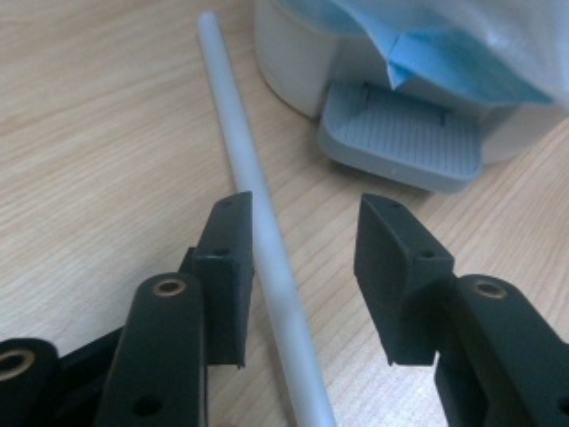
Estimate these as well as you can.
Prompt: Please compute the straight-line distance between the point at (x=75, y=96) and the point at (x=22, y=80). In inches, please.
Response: ~1.0in

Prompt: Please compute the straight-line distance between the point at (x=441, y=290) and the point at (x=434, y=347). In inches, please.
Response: ~0.5in

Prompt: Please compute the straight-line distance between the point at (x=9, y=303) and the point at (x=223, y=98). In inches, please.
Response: ~4.8in

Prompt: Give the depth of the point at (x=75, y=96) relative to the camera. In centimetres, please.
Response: ~17.7cm

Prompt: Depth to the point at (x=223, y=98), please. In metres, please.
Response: ~0.184m

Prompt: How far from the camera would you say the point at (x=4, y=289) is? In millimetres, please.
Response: ~132mm

